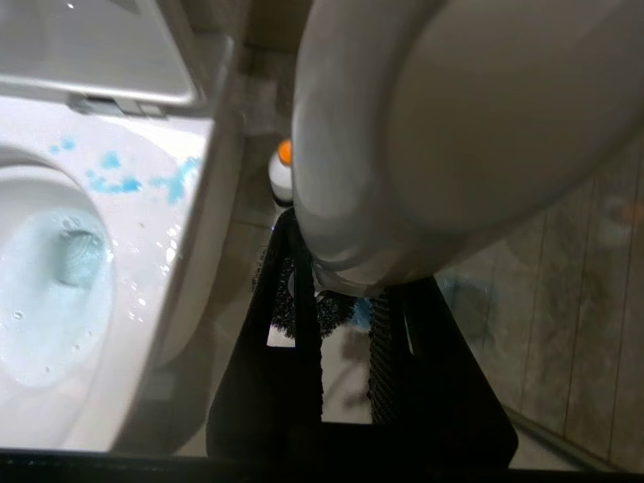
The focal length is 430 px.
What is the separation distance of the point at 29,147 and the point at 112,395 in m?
0.259

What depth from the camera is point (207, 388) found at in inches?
31.06

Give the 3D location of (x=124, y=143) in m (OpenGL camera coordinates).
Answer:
(-0.198, 0.098, -0.424)

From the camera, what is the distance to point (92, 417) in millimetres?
392

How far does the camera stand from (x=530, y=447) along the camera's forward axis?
2.570ft

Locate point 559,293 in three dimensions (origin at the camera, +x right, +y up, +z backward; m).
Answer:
(0.440, -0.096, -0.828)

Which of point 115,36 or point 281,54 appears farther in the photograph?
point 281,54

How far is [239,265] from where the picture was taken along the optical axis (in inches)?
32.48

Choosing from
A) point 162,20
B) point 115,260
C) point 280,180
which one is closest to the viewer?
point 162,20

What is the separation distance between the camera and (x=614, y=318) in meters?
0.825

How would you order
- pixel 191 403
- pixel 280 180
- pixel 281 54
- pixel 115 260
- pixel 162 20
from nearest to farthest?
pixel 162 20, pixel 115 260, pixel 280 180, pixel 191 403, pixel 281 54

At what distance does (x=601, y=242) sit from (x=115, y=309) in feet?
2.789

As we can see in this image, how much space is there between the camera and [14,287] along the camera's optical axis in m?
0.559

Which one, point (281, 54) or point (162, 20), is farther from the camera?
point (281, 54)

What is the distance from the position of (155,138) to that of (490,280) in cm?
64.6

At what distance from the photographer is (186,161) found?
425 mm

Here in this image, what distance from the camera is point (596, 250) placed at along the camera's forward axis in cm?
84.4

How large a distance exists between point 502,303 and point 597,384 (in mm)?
217

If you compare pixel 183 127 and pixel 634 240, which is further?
pixel 634 240

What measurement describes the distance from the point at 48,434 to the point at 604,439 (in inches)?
34.62

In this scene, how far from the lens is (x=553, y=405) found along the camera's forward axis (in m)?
0.796

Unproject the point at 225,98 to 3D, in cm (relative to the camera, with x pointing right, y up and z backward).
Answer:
(-9.9, 14.6, -43.9)

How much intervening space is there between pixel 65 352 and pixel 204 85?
401 millimetres
